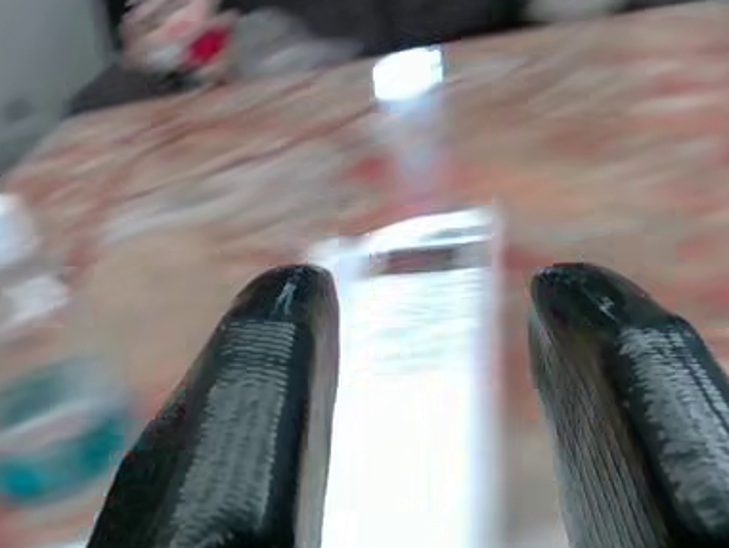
The camera's distance to pixel 712,198 comes out to 47 centimeters.
From the lens, pixel 50,372 is about 27 centimeters away.
The range from the camera to pixel 699,66 is 77 centimeters.
The distance from the camera to pixel 25,357 is 26 centimeters.
In the depth comparison of pixel 219,137 and pixel 132,257, the closer one is pixel 132,257.
Pixel 442,481 lies at roughly 25 centimeters from the camera.
